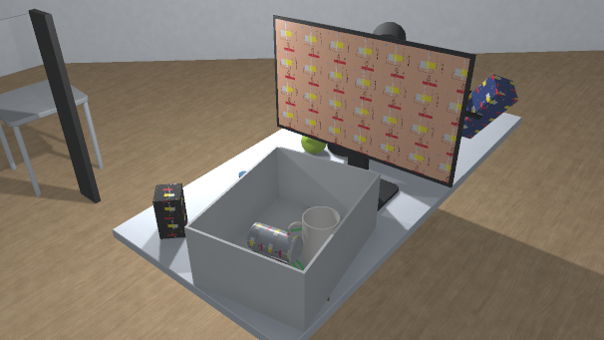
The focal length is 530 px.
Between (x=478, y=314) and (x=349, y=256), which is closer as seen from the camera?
(x=349, y=256)

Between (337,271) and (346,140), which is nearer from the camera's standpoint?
(337,271)

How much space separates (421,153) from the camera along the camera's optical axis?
1.361 meters

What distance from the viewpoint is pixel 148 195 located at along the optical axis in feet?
9.205

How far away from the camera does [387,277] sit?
7.545 feet

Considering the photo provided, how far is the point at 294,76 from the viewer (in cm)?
150.0

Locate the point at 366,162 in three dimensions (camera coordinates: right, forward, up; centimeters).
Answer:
(17.9, 150.8, 2.2)

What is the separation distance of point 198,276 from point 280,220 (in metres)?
0.304

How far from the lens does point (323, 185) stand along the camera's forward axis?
1.429m

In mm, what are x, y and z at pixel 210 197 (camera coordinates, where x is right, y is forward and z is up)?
(-267, 1533, -82)

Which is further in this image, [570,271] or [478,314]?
[570,271]

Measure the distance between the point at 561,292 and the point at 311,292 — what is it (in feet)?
5.098

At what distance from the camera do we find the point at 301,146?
177.8 cm

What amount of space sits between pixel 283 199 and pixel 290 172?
97 millimetres

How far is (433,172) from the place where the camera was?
136.6 cm

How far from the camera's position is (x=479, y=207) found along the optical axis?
8.897ft

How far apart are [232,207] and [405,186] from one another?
1.786 feet
